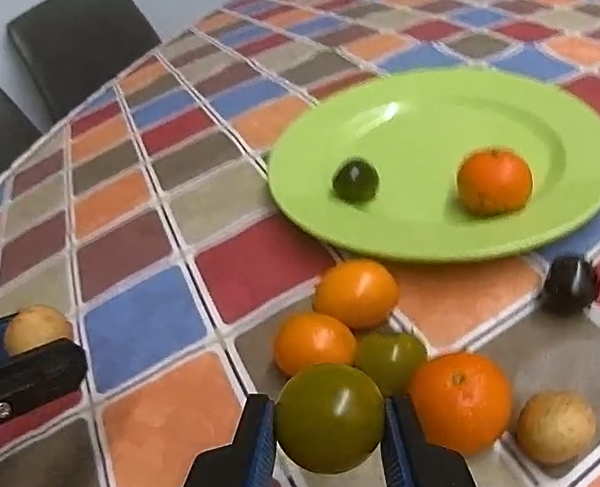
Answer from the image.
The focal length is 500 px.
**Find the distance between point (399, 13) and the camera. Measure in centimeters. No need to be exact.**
around 59 centimeters

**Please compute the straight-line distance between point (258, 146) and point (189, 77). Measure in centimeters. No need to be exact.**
around 24 centimeters

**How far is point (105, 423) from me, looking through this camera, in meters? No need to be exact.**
around 0.22 meters

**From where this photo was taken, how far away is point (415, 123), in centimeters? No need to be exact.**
around 35 centimeters

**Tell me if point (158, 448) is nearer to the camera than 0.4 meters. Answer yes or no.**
yes

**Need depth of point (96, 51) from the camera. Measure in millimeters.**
around 1078 millimeters

